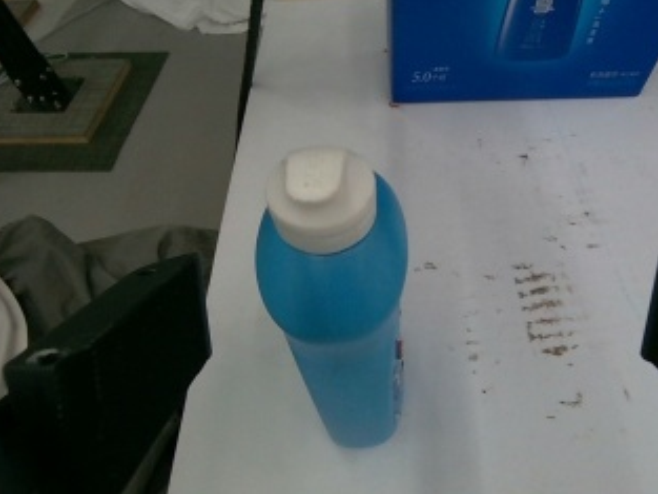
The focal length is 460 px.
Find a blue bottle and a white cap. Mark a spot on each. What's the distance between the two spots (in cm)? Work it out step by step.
Blue bottle: pixel (331, 244), depth ≈ 13.3 cm
White cap: pixel (322, 183), depth ≈ 12.6 cm
Difference across the image ≈ 1.7 cm
Depth difference = 13.3 − 12.6 = 0.7 cm
Straight-line distance = √(difference across the image² + depth difference²) = √(1.7² + 0.7²) = 1.8 cm
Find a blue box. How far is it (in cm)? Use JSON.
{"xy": [482, 45], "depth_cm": 39.8}
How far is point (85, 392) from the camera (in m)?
0.059
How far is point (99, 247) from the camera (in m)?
0.479
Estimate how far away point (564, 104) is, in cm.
44.4
